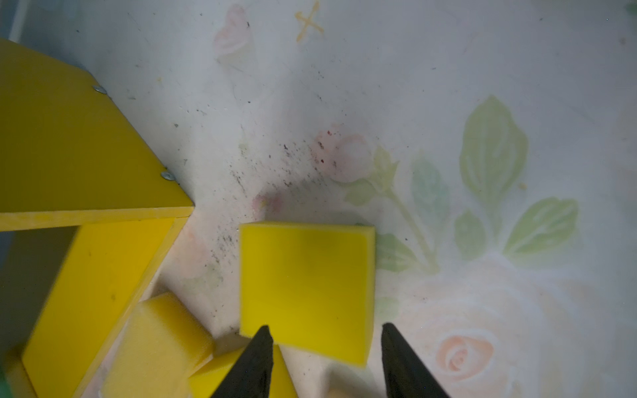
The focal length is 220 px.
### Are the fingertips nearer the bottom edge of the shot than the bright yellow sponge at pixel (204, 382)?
no

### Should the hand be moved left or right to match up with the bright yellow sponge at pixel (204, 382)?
left

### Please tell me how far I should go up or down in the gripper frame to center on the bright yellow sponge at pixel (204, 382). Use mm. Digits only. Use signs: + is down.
98

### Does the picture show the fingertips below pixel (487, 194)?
yes

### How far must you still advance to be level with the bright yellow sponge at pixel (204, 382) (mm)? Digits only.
35

